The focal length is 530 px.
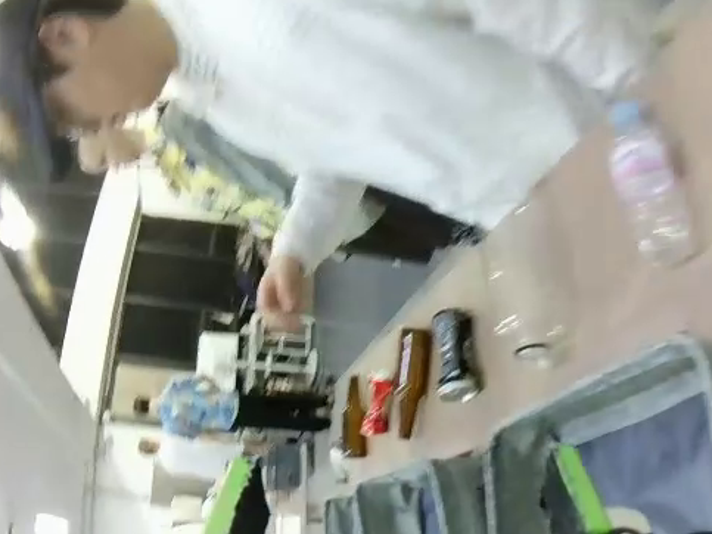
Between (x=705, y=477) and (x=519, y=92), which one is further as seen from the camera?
(x=519, y=92)

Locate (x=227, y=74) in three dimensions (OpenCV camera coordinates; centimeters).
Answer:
(-15.4, -22.9, 59.5)

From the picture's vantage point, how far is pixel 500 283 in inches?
27.82

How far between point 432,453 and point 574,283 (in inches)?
16.03

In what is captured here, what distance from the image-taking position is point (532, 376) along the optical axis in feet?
1.98

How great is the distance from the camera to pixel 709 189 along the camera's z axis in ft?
1.27

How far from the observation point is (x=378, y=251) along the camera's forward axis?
167.8cm

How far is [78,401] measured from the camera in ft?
13.09

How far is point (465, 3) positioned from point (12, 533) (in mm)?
3551

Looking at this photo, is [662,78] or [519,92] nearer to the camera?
[662,78]

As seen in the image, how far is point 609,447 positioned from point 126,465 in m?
4.41

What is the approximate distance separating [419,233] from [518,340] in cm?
99.9

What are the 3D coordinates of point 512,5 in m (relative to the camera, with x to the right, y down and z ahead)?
(0.142, -0.249, 0.446)

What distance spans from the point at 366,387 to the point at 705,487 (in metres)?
0.90

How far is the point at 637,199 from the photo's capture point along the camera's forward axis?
474mm

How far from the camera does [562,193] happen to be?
60.2 cm

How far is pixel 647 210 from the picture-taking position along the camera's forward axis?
461mm

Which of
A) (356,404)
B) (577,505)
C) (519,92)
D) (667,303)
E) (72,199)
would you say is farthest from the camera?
(72,199)

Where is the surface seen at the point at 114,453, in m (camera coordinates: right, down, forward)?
(-2.069, 1.524, 3.990)

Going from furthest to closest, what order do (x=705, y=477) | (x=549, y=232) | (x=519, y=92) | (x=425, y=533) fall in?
1. (x=425, y=533)
2. (x=549, y=232)
3. (x=519, y=92)
4. (x=705, y=477)

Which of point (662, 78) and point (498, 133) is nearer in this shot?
point (662, 78)

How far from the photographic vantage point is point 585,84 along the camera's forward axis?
0.52 meters

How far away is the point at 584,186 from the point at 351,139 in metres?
0.28
